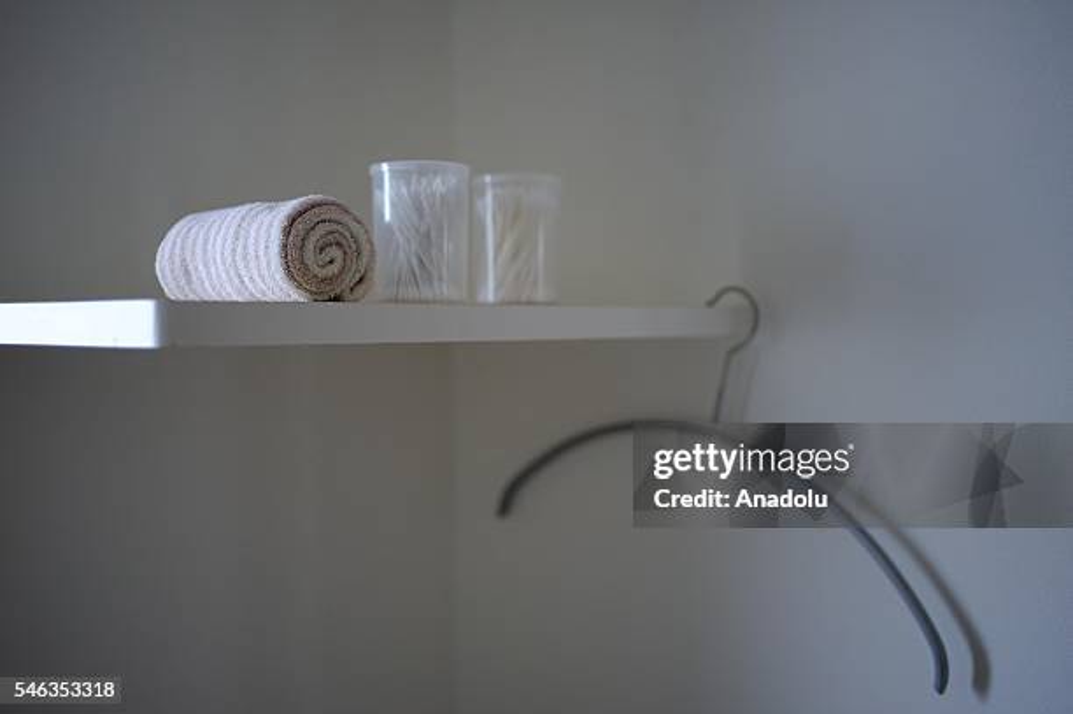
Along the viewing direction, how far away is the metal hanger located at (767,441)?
1.154m
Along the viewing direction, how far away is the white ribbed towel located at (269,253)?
0.873m
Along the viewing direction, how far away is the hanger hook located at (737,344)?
1.166m
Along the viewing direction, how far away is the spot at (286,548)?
1.159m
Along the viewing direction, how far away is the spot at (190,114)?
1.073m
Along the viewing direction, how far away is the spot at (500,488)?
1.282m
